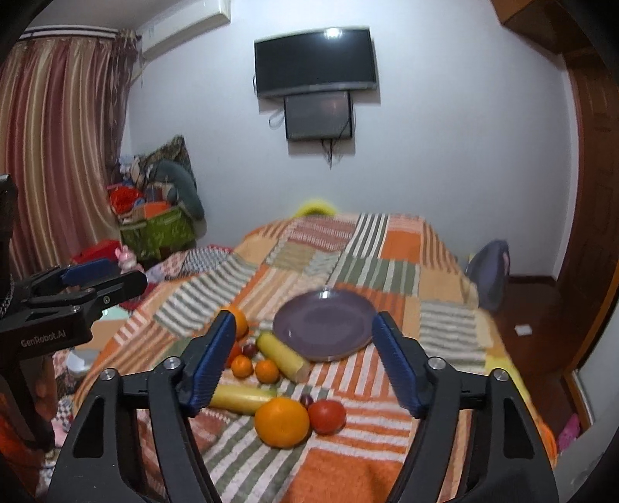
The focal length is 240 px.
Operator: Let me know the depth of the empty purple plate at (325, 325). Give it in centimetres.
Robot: 42.4 cm.
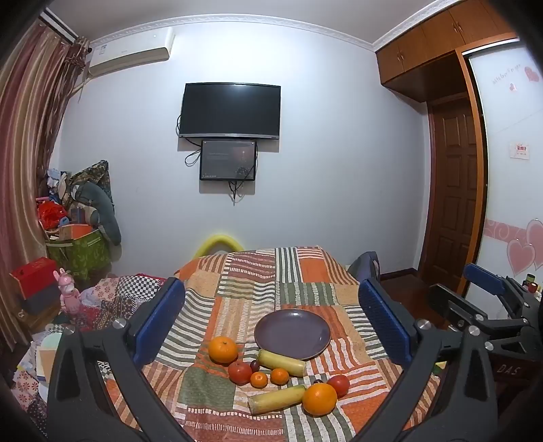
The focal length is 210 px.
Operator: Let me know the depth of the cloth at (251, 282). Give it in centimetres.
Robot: 70.6 cm.
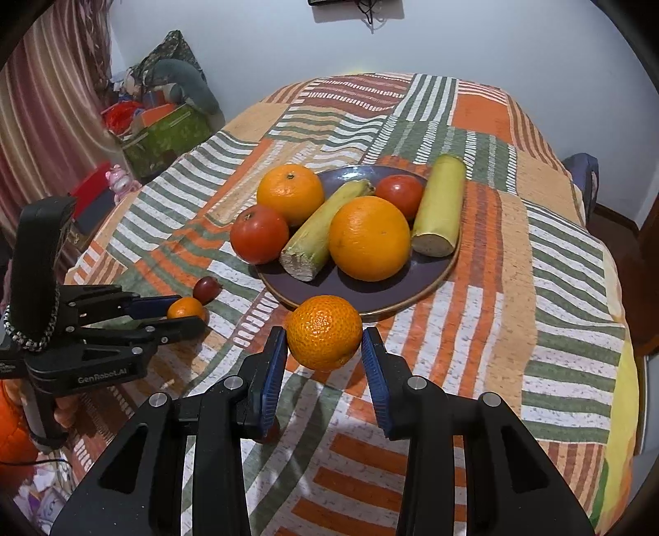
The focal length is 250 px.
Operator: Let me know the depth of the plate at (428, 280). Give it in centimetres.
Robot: 17.4 cm.
